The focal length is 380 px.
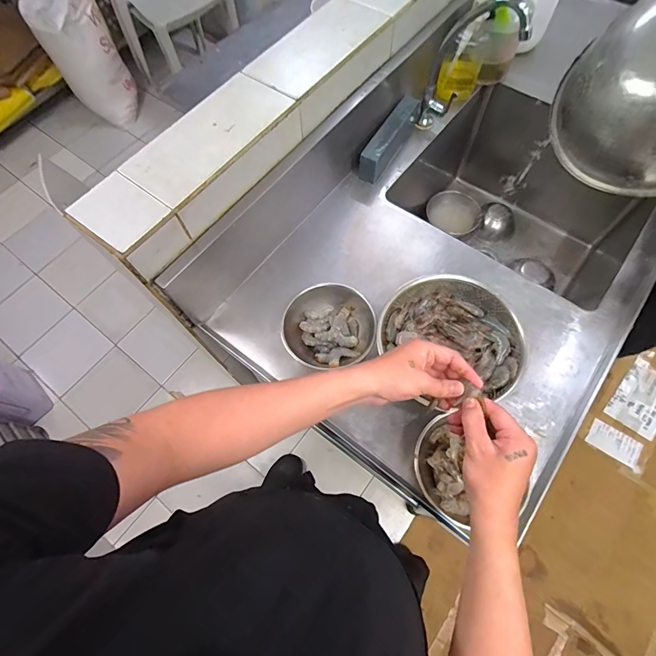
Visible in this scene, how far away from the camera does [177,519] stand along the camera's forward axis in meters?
0.403

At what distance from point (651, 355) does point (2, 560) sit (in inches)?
84.66

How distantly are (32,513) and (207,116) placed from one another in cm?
65.0

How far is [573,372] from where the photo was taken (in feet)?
2.381

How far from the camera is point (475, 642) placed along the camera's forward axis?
1.161ft

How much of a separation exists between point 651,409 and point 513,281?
1.286m

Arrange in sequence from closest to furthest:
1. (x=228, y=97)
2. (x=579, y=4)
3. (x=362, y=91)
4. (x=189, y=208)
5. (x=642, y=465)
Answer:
(x=189, y=208) < (x=228, y=97) < (x=362, y=91) < (x=579, y=4) < (x=642, y=465)

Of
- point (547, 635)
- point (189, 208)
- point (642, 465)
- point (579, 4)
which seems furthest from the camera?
point (642, 465)

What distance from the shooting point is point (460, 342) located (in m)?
0.712

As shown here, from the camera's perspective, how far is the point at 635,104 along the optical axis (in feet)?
2.048

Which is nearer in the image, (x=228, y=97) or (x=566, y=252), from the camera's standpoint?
(x=228, y=97)

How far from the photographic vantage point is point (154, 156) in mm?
644

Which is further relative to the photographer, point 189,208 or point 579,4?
point 579,4

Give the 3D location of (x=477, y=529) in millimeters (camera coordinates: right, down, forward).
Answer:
(157, 212, 401)

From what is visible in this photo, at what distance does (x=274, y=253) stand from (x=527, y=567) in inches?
54.61

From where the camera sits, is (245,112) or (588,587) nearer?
(245,112)

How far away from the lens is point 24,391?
166.3 centimetres

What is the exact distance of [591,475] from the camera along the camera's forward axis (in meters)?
1.445

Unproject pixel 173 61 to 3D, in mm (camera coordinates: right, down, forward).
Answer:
(-899, -1552, 2226)

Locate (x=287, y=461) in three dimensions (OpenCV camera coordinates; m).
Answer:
(-0.165, 0.540, 1.539)

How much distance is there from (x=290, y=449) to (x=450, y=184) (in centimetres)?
118.5

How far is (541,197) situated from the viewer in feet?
4.666

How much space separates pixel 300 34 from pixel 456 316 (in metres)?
0.629
